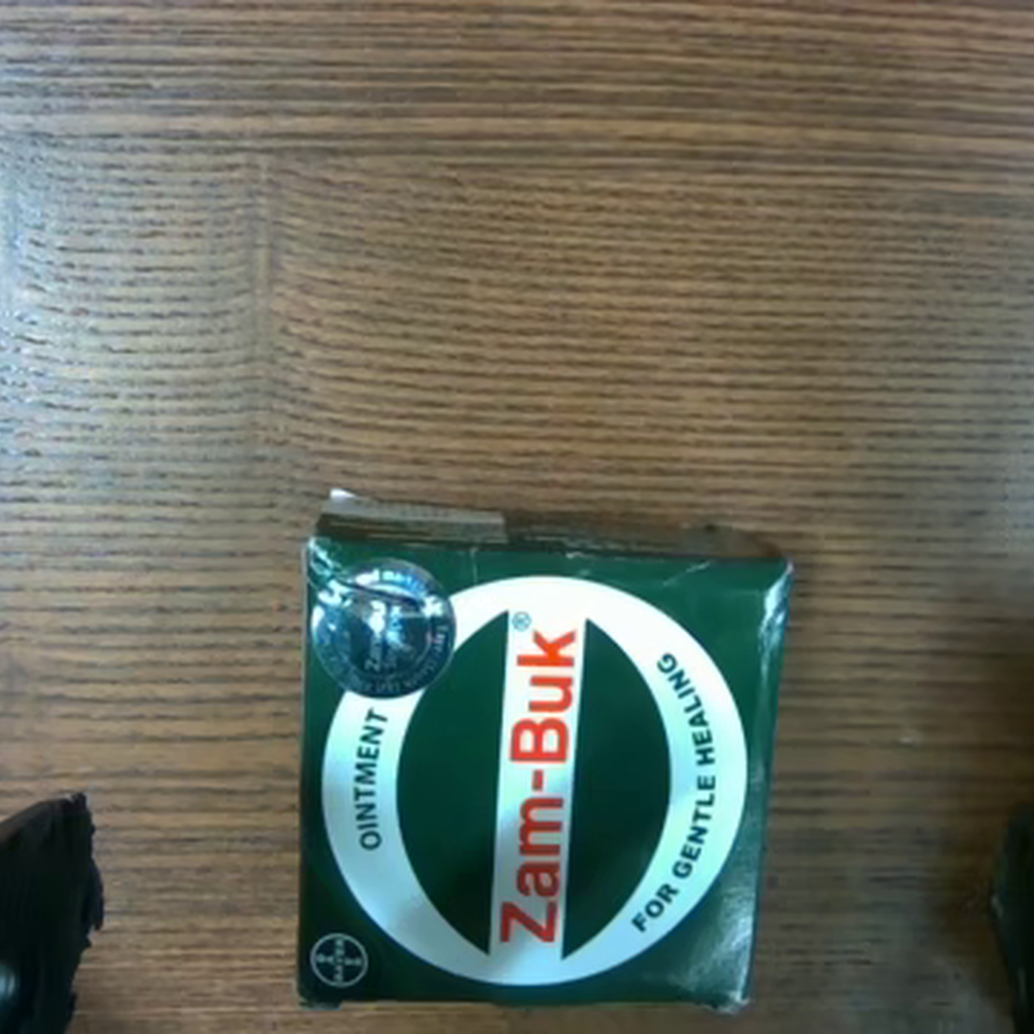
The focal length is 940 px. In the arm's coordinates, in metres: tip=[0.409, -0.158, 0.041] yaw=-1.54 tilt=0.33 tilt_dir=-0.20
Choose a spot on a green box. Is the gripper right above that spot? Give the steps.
Green box: at (544, 659)
Where the gripper would land: (526, 746)
Offset right in the image ≈ 0.002 m
Offset up in the image ≈ 0.012 m
Image right, in the arm's axes = (cos(yaw), sin(yaw)) = (cos(-1.54), sin(-1.54)) = (0.031, -1.000)
Image up, in the arm's axes = (-sin(yaw), cos(yaw)) = (1.000, 0.031)
Move = offset right · image right + offset up · image up = 0.002 · (0.031, -1.000) + 0.012 · (1.000, 0.031) = (0.012, -0.002) m
New position = tip + move = (0.409, -0.158) + (0.012, -0.002) = (0.421, -0.160) m
Length of the move = √(0.012² + (-0.002)²) = 0.012 m
Lined up (within 0.02 m)? 0.012 < 0.02, so yes
